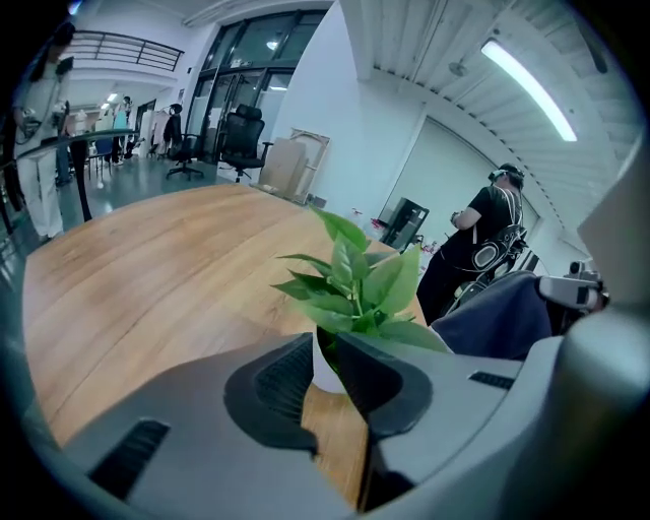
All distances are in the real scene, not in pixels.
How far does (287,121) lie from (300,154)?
31.65 inches

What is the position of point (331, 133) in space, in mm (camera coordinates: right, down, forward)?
(115, -2204, 2222)

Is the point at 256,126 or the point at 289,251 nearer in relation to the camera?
the point at 289,251

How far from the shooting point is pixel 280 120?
2.237 m

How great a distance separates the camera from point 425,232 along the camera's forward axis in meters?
2.686

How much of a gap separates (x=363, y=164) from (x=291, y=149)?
1.266 m

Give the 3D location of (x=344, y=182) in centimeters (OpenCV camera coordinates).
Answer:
(35.4, -140.0, 256.5)

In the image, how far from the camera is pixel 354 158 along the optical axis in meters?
2.353

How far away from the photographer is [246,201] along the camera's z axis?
62.4cm

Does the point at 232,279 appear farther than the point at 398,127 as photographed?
No

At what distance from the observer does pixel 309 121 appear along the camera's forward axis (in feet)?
7.148

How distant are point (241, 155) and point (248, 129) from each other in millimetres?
391

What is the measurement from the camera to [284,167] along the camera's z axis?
7.930ft

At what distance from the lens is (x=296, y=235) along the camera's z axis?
531 mm

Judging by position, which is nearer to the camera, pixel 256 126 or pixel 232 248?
pixel 232 248

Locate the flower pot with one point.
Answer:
(326, 369)

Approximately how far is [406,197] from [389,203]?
0.342m

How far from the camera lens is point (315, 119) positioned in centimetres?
214.6
